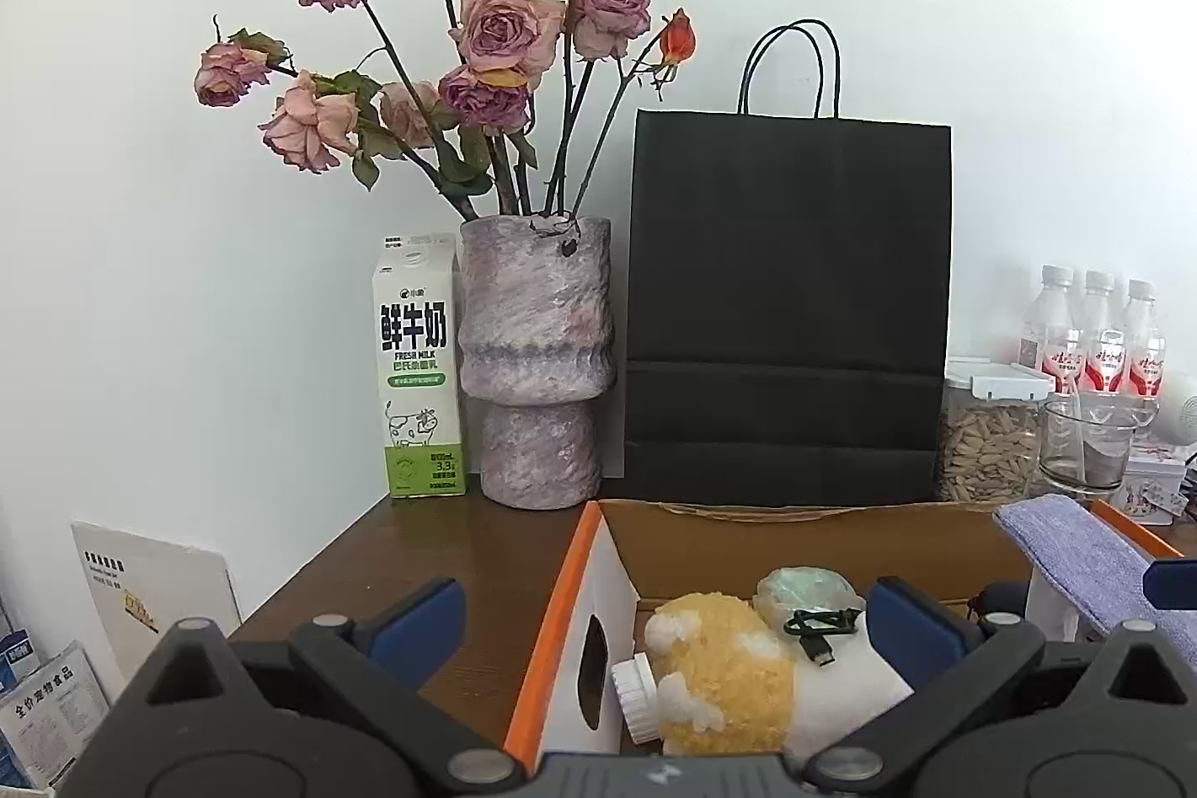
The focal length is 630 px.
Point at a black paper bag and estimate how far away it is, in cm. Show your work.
Location: (791, 302)
Endpoints: (627, 301), (947, 323)
Span in the image = √((947 - 627)² + (323 - 301)²) = 321 px
Physical span ≈ 25.4 cm
Depth = focal length · physical span / span in the image = 630 · 25.4 / 321 = 49.9 cm
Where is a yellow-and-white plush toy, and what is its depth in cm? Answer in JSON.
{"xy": [732, 672], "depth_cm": 22.5}
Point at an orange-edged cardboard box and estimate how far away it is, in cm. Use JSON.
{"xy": [551, 622], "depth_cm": 23.1}
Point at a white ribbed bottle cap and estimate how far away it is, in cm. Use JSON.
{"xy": [637, 699], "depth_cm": 23.9}
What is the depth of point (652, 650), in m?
0.26
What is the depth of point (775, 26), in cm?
51.5
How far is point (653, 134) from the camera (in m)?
0.46
